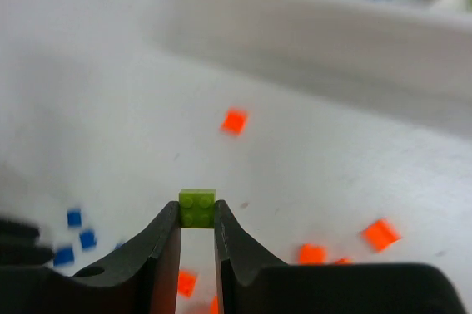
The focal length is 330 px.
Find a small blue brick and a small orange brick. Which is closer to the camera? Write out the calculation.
Small blue brick: at (88, 241), depth ≈ 29.3 cm
Small orange brick: at (380, 233), depth ≈ 21.8 cm
Compare the depths: 21.8 < 29.3
Answer: small orange brick
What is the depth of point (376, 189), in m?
0.225
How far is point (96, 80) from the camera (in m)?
0.323
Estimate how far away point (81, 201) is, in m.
0.304
